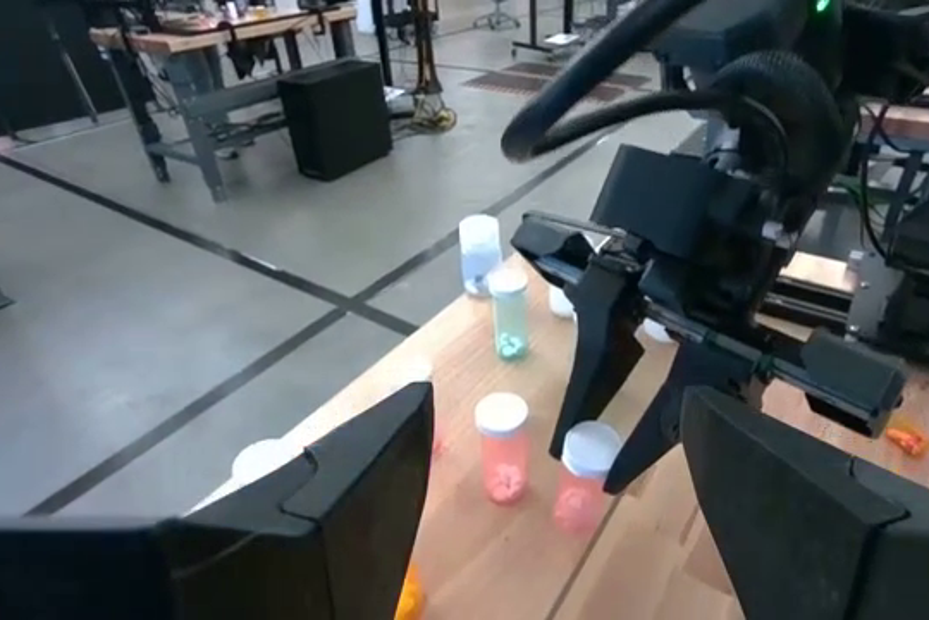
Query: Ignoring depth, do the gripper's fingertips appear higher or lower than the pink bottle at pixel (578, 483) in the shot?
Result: higher
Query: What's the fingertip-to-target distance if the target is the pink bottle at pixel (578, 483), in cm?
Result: 15.6 centimeters
